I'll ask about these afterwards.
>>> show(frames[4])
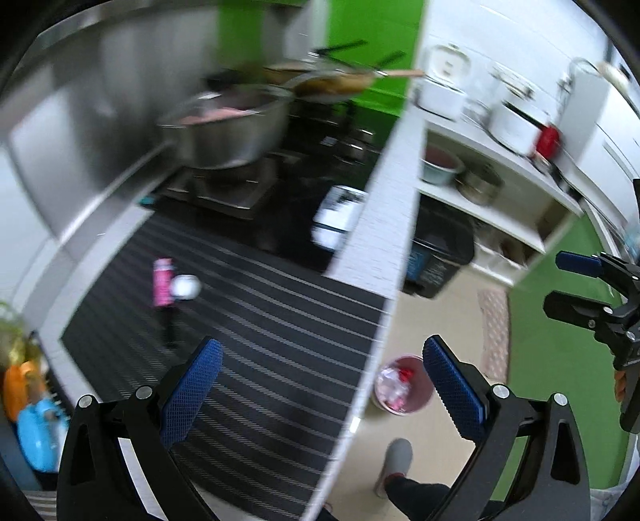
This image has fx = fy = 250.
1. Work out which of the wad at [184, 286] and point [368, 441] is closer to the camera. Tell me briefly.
The wad at [184, 286] is closer to the camera.
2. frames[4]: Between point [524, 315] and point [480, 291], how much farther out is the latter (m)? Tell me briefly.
Roughly 0.267 m farther from the camera.
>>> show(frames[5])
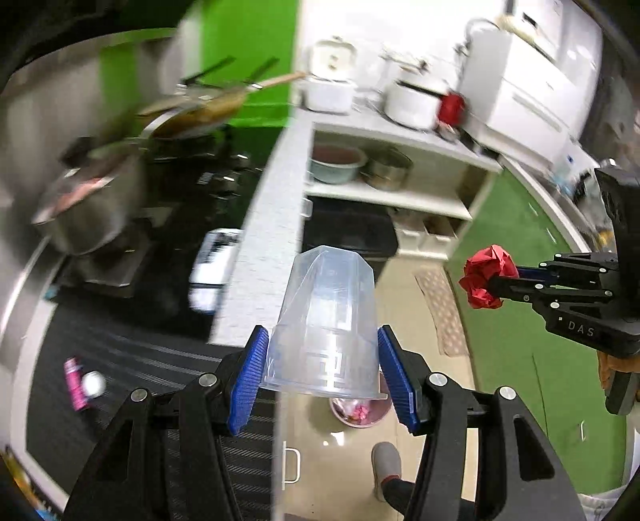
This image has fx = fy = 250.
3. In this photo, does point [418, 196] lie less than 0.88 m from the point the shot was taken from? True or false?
false
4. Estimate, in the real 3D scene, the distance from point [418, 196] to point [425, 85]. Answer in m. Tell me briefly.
Around 0.600 m.
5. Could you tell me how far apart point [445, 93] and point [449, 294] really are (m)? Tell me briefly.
Roughly 1.109 m.
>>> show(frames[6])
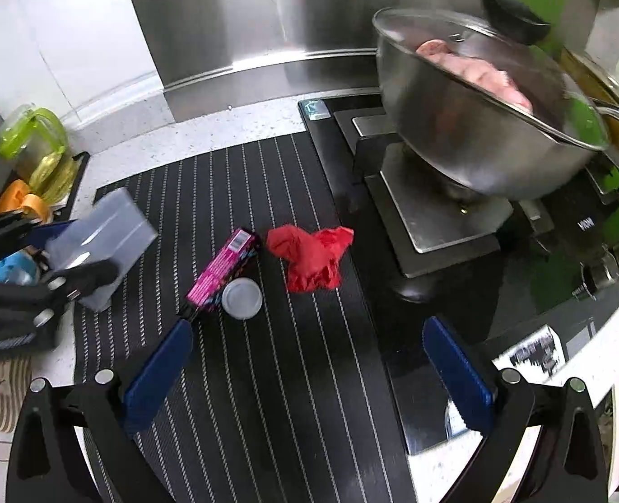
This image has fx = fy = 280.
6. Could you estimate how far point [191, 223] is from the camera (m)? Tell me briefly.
I'd say 0.266 m.
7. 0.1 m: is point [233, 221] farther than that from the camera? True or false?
true
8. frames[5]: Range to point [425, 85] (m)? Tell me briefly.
About 0.731 m from the camera.
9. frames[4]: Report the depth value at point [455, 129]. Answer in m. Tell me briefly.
That's 0.760 m.
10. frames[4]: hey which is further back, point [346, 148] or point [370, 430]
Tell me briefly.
I think point [370, 430].
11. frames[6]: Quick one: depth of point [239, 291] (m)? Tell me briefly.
Approximately 0.221 m.
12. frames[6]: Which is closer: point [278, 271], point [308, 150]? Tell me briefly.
Point [278, 271] is in front.
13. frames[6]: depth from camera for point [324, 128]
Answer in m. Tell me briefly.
That's 0.313 m.
